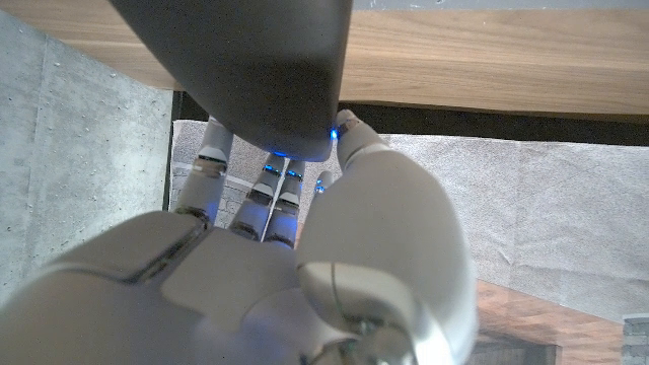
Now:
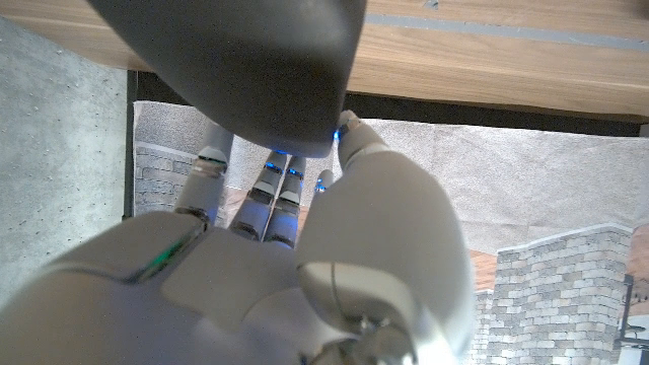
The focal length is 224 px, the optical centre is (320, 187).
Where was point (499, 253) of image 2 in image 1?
[626, 322]
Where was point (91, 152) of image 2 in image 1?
[135, 172]
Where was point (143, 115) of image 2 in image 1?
[182, 134]
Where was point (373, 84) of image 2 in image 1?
[438, 94]
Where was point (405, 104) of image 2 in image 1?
[475, 118]
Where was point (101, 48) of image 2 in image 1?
[149, 68]
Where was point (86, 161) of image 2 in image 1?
[130, 181]
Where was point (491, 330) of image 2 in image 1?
out of view
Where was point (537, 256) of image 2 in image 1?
out of view
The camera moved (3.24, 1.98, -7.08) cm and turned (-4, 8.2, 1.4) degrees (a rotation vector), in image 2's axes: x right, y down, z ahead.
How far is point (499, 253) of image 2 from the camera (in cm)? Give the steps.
In image 1: (626, 322)
Lens distortion: small, but non-square pixels can throw off triangulation
Estimated depth ≈ 51.0 cm
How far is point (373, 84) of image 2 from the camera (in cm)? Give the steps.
In image 1: (438, 94)
Lens distortion: small, but non-square pixels can throw off triangulation
Estimated depth ≈ 47.9 cm
